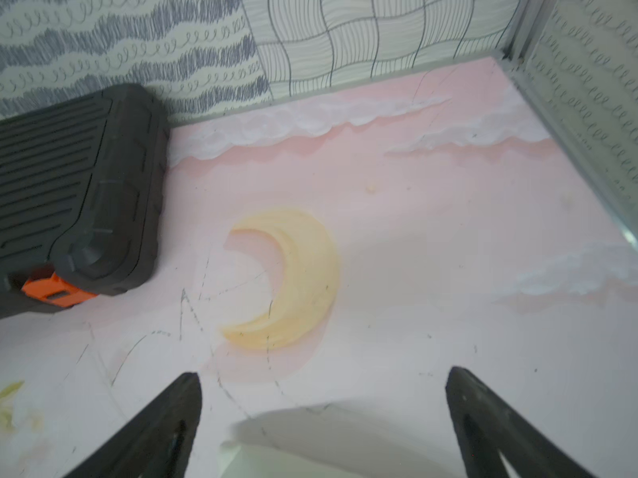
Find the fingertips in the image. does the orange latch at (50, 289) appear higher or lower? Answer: higher
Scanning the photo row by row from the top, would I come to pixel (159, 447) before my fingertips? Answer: no
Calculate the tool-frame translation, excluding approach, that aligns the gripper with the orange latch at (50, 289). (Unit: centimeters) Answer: 26.1 cm to the left, then 7.1 cm down
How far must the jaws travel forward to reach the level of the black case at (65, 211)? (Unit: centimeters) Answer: 18.5 cm
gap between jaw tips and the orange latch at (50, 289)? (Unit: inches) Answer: 12.0 in
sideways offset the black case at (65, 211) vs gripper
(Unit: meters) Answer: 0.260 m to the left
